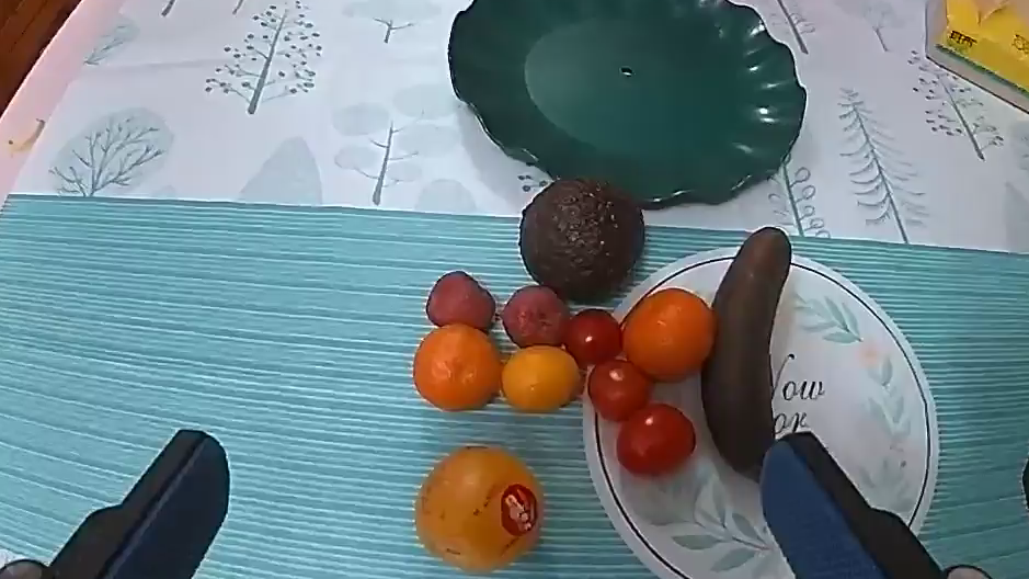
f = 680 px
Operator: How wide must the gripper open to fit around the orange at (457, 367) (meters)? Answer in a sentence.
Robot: A gripper closing on the orange at (457, 367) needs an opening of about 0.039 m.
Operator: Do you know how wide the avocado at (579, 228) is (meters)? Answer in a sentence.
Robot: The true width of the avocado at (579, 228) is 0.060 m.
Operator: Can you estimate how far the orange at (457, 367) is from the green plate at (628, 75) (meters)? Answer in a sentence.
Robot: distance from the green plate at (628, 75) to the orange at (457, 367) is roughly 0.250 m
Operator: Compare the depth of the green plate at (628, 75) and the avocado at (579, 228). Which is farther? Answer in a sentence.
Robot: Ranking the green plate at (628, 75) and the avocado at (579, 228) by depth, the farther comes out as the green plate.
